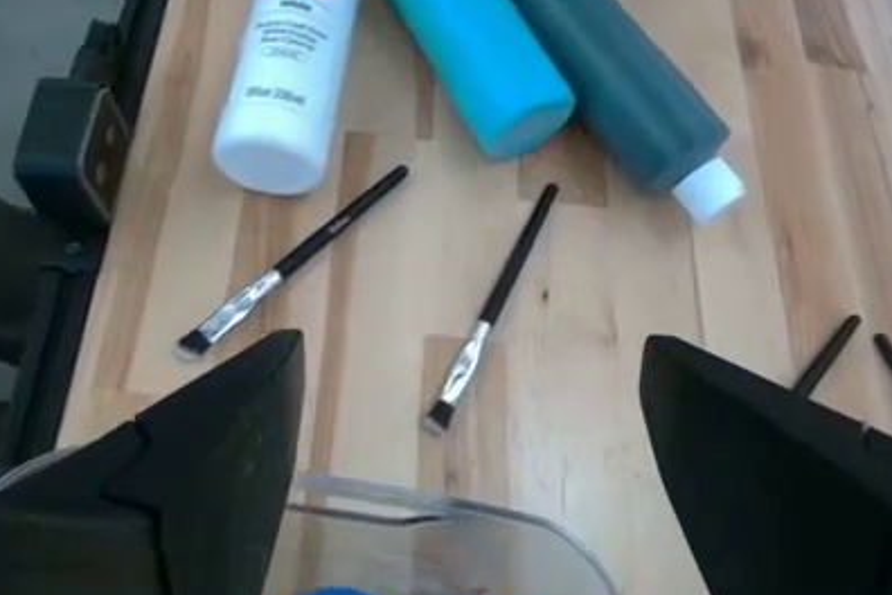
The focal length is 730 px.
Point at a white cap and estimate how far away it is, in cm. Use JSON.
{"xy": [708, 190], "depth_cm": 33.7}
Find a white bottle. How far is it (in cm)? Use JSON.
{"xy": [278, 118], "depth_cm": 30.1}
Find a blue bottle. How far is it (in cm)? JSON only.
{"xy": [507, 89], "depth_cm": 33.3}
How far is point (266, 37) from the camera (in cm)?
31.8
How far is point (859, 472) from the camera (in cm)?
6.5
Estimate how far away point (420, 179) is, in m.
0.355
